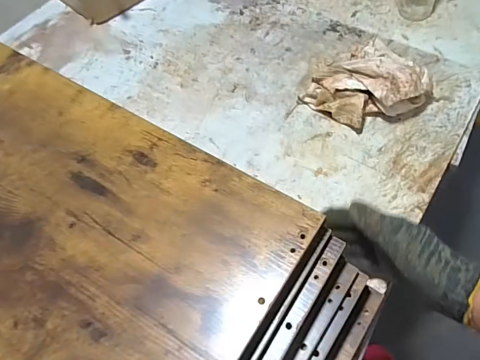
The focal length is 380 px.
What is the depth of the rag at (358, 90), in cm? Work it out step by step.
Edge pixels: (299, 100), (433, 86)
True size ≈ 20.1 cm
Size in pixels = sqrt((433 - 299)^2 + (100 - 86)^2) = 135 px
Depth = focal length * true size / size in pixels = 380 * 20.1 / 135 = 56.6 cm
